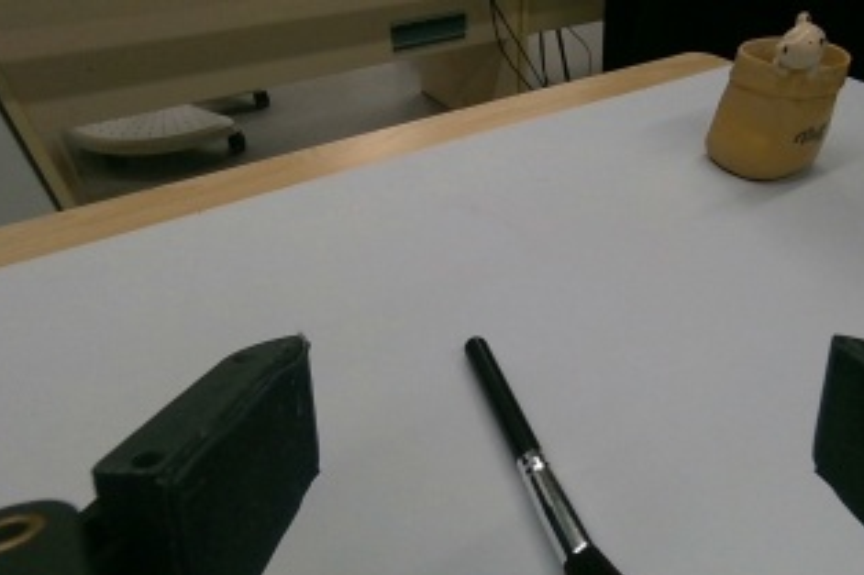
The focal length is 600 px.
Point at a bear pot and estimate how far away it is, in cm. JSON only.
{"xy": [774, 111], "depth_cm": 39.5}
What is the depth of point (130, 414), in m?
0.263
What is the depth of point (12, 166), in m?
1.150
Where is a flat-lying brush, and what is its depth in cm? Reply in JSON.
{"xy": [546, 496], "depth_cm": 22.5}
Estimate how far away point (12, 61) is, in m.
1.086
